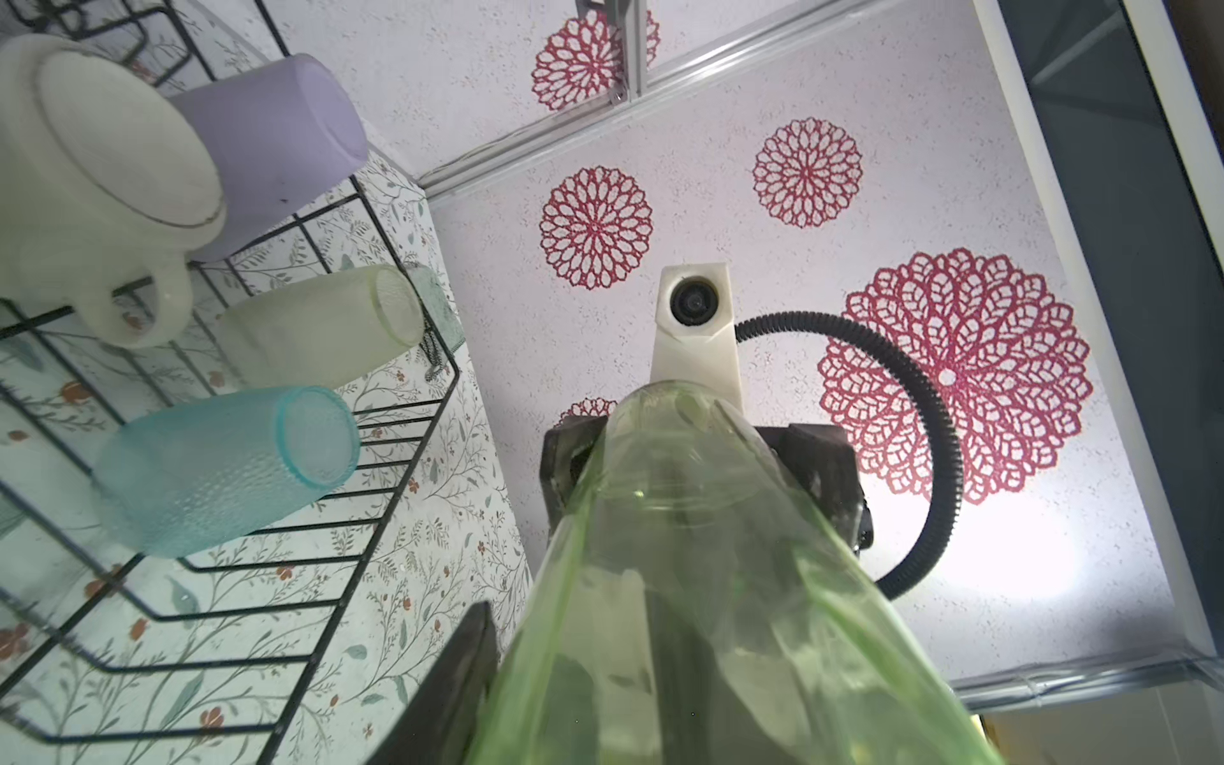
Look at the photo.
Q: Suppose the image were accidentally flipped top-to-bottom. On which side of centre would the frosted beige tumbler @ [320, 330] then be, left or right?
A) right
B) left
A: B
Q: Would moving the frosted beige tumbler @ [320, 330] leftward in the camera view bring it horizontally closer to the white mug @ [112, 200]?
A) no
B) yes
A: B
Q: Pushing a blind up over this picture from the bottom, which disappears first: the teal tumbler @ [214, 466] or the white mug?
A) the white mug
B) the teal tumbler
A: B
Q: If a crop mistakenly cut the white mug out of the photo, which half was kept, left or right?
A) right
B) left
A: A
Q: To tow the teal tumbler @ [214, 466] further from the centre of the photo, which side of it should the rope be tied to, left or right?
A) left
B) right
A: A
